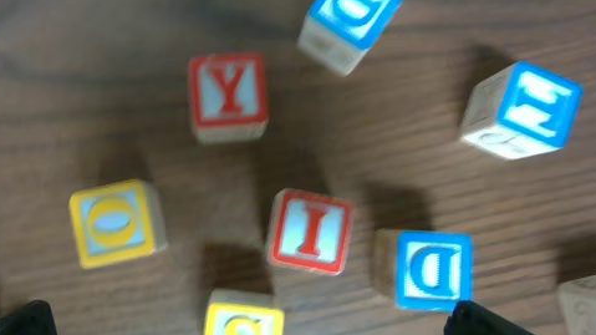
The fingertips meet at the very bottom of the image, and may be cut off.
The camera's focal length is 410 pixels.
> The red-faced block seen at (312, 217) closer than 100 millimetres to the fingertips? Yes or no?
Yes
> Is it a move to the right to line the TCP up with the yellow block seen at (111, 213)? Yes or no?
No
> How far forward must the end effector still travel before its fingertips come level with the yellow block seen at (111, 213)? Measure in millimetres.
About 67 millimetres along the axis.
